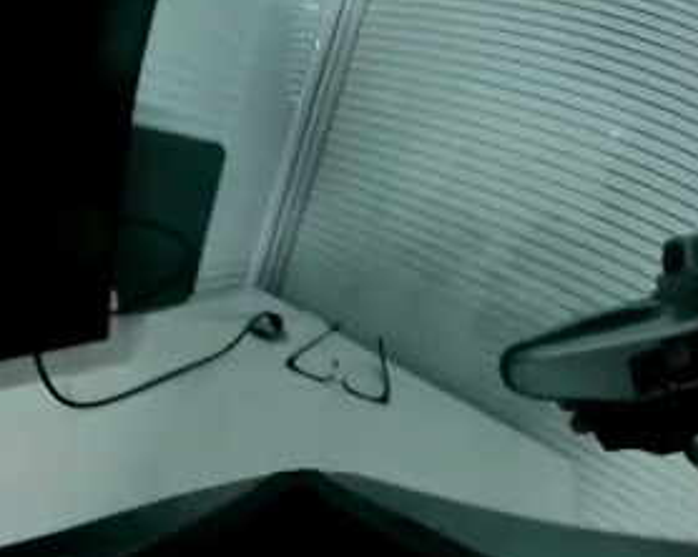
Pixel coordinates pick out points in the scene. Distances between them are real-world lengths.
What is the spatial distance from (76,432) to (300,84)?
644mm

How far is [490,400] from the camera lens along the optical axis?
58.7cm

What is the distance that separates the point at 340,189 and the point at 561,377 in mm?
539

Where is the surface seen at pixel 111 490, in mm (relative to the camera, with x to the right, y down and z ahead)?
(-177, 165, 231)

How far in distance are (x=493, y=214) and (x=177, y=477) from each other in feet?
1.752

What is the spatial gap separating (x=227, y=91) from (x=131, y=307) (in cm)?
35.0

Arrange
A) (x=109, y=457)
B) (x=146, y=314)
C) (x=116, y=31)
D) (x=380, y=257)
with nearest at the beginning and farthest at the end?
(x=116, y=31) → (x=109, y=457) → (x=146, y=314) → (x=380, y=257)

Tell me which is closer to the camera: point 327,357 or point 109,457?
point 109,457

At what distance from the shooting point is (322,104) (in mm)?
642

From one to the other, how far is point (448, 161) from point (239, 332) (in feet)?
1.358

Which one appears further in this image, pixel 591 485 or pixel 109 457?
pixel 591 485

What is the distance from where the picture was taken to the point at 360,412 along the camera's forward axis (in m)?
0.460

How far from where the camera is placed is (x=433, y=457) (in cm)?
42.4

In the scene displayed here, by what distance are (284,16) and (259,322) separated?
0.505m

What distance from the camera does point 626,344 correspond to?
152 millimetres

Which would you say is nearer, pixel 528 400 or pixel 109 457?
pixel 109 457

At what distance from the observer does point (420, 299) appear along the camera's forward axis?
2.028 feet

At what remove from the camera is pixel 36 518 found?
0.589ft

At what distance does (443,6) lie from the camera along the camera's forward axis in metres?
0.556

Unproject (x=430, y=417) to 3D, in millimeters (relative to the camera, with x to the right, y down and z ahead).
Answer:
(115, 190, 507)

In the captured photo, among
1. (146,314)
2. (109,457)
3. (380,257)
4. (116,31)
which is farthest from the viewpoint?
(380,257)

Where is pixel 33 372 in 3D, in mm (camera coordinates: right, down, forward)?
(-313, 95, 295)

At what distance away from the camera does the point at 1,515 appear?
0.543 feet
